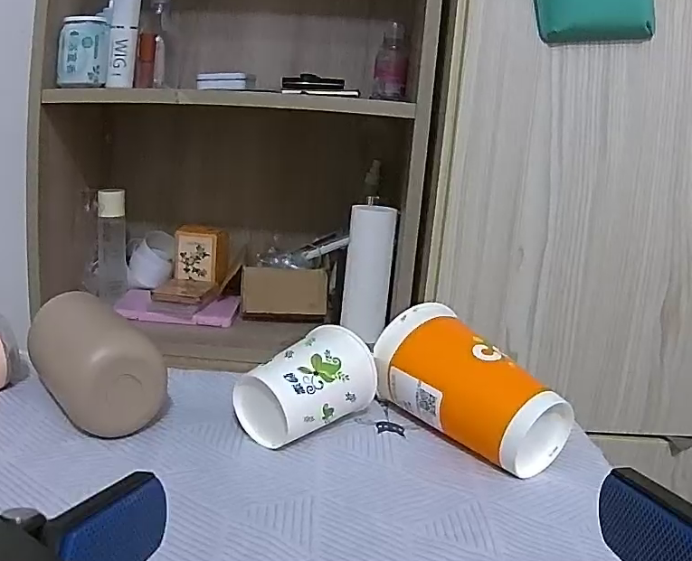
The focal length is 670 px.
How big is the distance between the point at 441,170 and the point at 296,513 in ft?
1.474

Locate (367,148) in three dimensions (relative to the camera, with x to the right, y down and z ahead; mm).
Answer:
(33, -205, 1035)

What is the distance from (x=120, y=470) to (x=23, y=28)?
99.8cm

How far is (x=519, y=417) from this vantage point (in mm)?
407

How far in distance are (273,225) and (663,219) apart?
598 millimetres

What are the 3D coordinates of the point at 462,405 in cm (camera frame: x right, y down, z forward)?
(7.7, 8.2, 43.5)

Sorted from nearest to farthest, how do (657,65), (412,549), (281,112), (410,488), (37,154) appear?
(412,549) → (410,488) → (657,65) → (37,154) → (281,112)

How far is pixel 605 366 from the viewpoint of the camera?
75.9cm

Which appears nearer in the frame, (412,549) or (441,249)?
(412,549)

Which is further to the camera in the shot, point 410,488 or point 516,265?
point 516,265

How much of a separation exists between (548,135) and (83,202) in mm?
645

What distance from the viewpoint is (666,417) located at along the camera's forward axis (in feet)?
2.548

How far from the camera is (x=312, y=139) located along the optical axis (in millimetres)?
1036

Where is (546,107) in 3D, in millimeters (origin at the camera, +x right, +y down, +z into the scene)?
(214, -189, 687)

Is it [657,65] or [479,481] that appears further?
[657,65]

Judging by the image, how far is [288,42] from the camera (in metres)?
0.999

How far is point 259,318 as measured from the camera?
3.060 ft

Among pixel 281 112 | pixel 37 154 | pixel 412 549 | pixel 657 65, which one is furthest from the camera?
pixel 281 112

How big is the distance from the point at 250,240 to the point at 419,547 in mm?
789

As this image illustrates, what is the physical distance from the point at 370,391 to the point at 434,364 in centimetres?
4.9

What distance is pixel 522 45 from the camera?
0.672m

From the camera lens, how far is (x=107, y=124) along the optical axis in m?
0.992

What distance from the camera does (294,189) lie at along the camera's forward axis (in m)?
1.057
